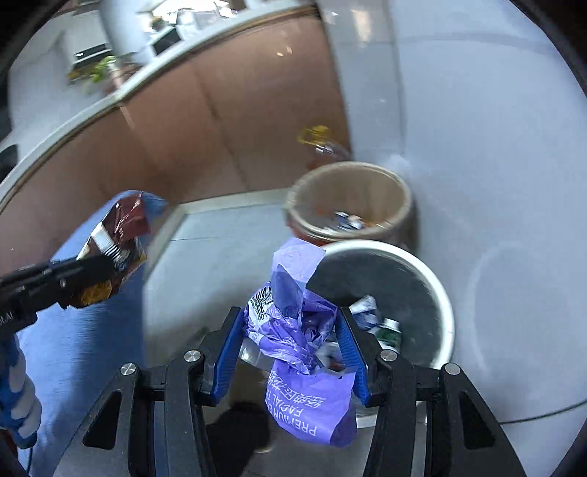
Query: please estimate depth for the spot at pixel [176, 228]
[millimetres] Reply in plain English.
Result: Measured from the camera, the spot at pixel [176, 228] is 1094 millimeters away.
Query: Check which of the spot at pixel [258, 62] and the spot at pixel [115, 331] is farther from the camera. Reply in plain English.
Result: Comparing the spot at pixel [258, 62] with the spot at pixel [115, 331], the object at greater depth is the spot at pixel [258, 62].
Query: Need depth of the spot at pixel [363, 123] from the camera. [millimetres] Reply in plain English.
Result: The distance between the lens and the spot at pixel [363, 123] is 468 millimeters.
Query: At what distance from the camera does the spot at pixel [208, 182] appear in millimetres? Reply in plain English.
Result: The camera sees the spot at pixel [208, 182] at a depth of 939 millimeters.
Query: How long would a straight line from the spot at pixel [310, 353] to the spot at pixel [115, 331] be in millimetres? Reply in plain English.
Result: The vector from the spot at pixel [310, 353] to the spot at pixel [115, 331] has a length of 235 millimeters.
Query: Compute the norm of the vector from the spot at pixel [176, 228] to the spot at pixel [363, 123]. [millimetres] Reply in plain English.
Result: The real-world distance between the spot at pixel [176, 228] and the spot at pixel [363, 123] is approximately 1023 millimeters.
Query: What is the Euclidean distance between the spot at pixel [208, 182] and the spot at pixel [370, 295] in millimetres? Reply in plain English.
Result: The distance separating the spot at pixel [208, 182] and the spot at pixel [370, 295] is roughly 862 millimeters.
